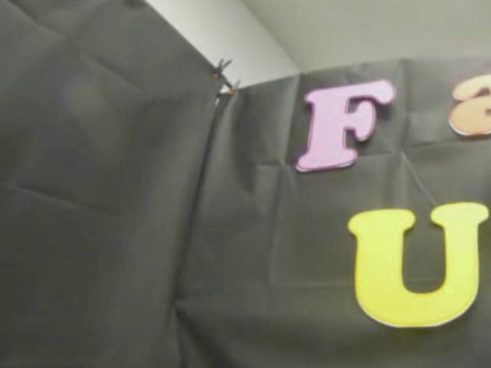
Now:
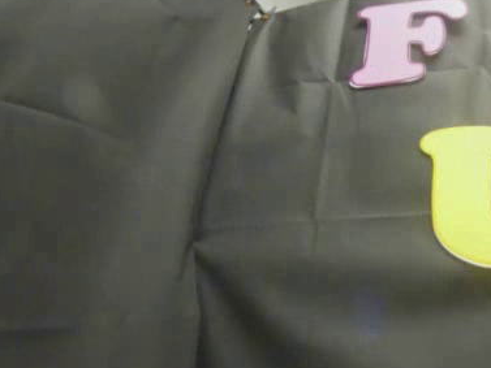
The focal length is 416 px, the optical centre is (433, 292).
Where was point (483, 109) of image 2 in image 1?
[399, 192]
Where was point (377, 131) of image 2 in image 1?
[316, 212]
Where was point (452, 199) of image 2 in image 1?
[370, 273]
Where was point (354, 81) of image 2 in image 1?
[300, 165]
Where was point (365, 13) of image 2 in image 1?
[311, 97]
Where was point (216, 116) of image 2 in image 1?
[190, 195]
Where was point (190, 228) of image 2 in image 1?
[172, 289]
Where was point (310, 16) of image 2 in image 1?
[267, 95]
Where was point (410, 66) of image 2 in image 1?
[345, 152]
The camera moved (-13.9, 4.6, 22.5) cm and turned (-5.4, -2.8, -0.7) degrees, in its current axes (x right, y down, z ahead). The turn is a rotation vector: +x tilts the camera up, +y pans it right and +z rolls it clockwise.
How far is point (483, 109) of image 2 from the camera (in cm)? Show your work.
Match in image 1: (399, 192)
Lens distortion: too large to triangulate
Depth ≈ 82.0 cm
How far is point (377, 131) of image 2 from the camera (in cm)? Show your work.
Match in image 1: (316, 212)
Lens distortion: too large to triangulate
Depth ≈ 84.6 cm
